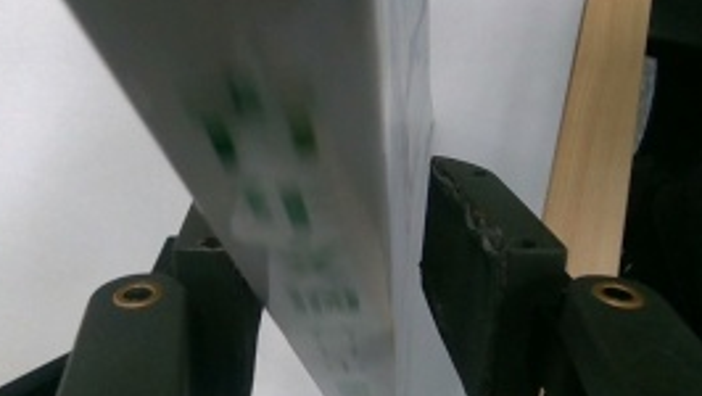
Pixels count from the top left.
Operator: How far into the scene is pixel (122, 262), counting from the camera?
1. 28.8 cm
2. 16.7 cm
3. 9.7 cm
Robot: 1
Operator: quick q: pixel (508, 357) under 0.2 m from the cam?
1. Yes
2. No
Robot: 1
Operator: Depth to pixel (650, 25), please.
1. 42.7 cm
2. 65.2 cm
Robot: 1
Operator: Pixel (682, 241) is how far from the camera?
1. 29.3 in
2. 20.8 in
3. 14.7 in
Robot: 3
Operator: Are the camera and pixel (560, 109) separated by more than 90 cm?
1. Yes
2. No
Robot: 2
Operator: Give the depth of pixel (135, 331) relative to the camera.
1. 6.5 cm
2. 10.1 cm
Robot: 1
